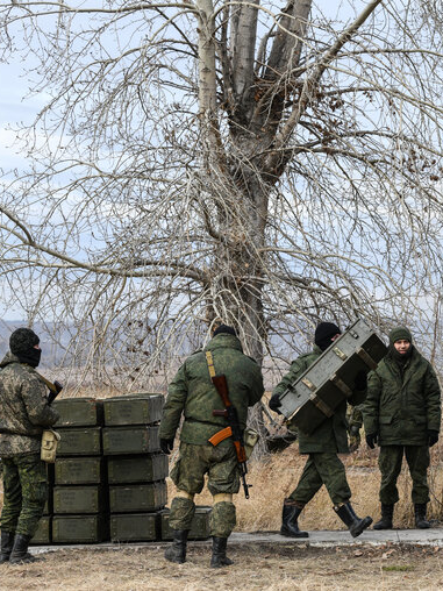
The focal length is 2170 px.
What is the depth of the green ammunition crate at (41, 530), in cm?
1910.9
